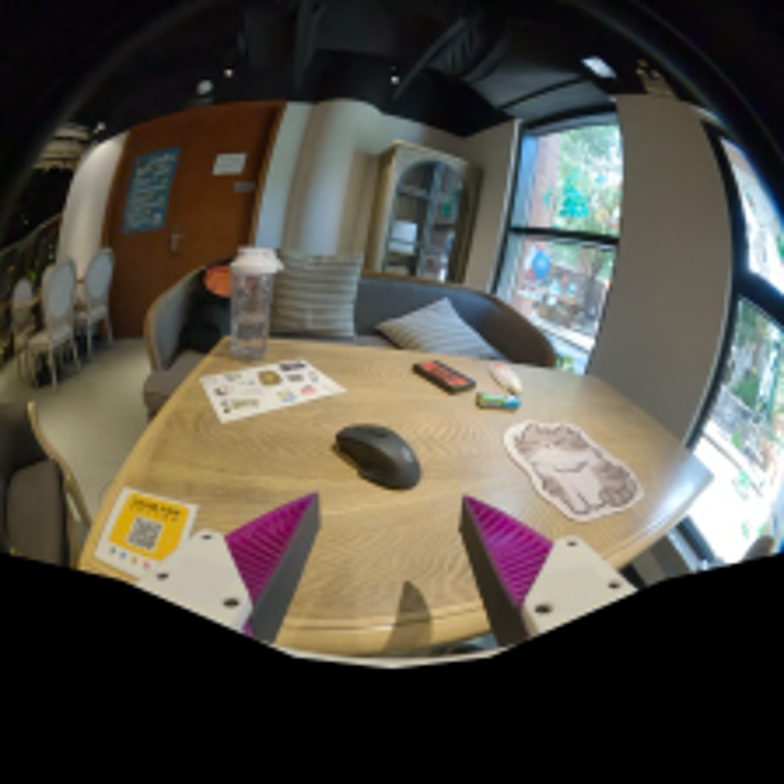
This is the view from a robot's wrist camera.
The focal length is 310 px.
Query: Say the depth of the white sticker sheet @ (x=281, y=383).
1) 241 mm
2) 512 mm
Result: 2
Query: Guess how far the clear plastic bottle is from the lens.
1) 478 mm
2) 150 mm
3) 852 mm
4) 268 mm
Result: 1
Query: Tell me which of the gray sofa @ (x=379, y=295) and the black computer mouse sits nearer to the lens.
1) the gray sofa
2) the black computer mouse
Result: 2
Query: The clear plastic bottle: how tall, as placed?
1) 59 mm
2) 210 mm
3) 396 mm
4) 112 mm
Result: 2
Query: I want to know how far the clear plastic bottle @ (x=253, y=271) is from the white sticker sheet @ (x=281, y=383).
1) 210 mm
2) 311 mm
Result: 1
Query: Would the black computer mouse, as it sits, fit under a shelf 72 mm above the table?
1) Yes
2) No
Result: 1
